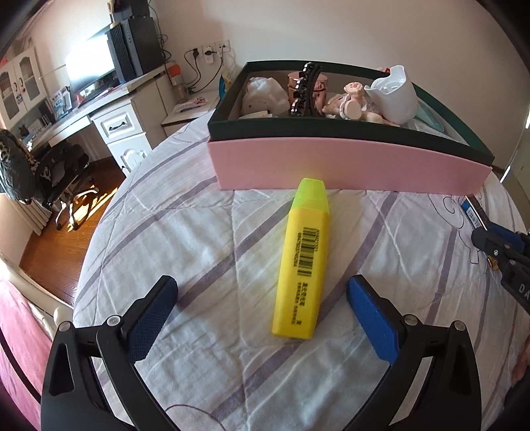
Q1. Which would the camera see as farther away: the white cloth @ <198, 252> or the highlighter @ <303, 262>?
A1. The white cloth.

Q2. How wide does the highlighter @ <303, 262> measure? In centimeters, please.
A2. 2.5 centimeters.

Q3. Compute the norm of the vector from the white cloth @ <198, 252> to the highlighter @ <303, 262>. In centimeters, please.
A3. 6.6 centimeters.

